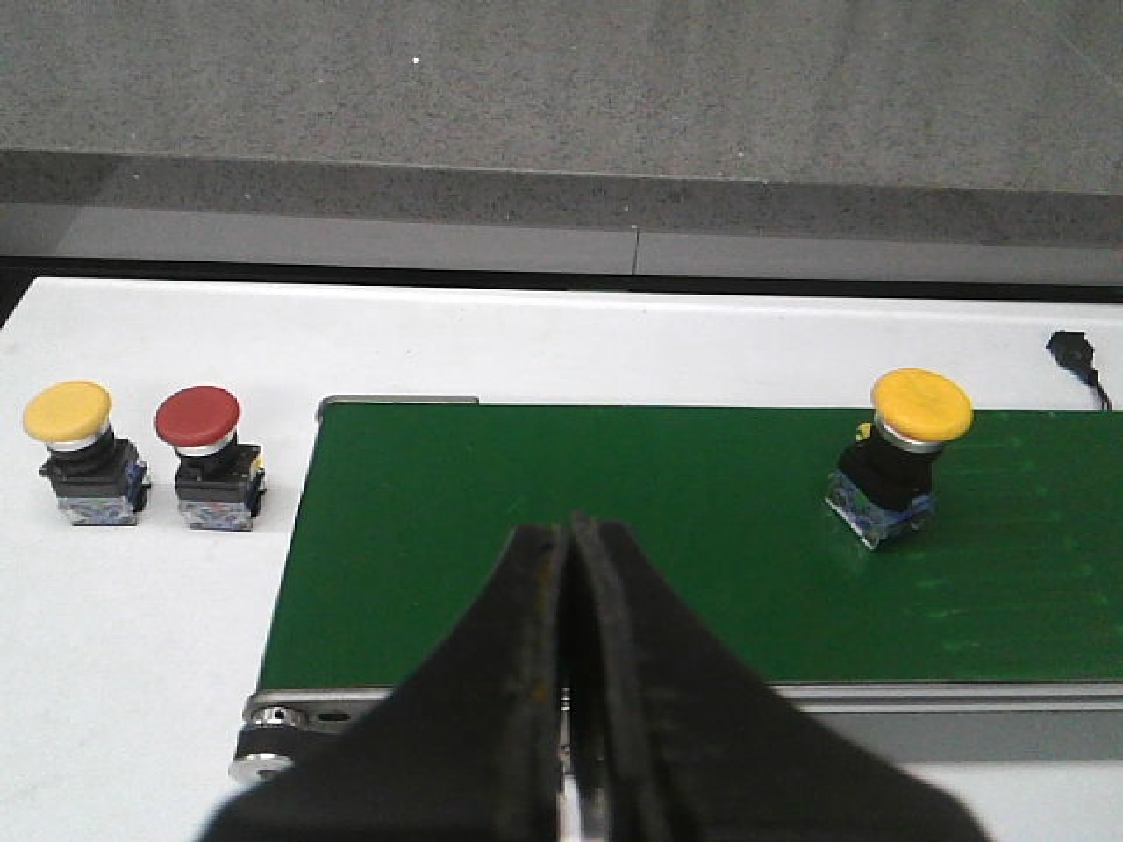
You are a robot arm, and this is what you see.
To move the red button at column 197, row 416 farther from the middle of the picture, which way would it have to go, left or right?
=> left
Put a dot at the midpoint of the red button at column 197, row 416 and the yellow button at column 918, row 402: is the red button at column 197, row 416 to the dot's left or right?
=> left
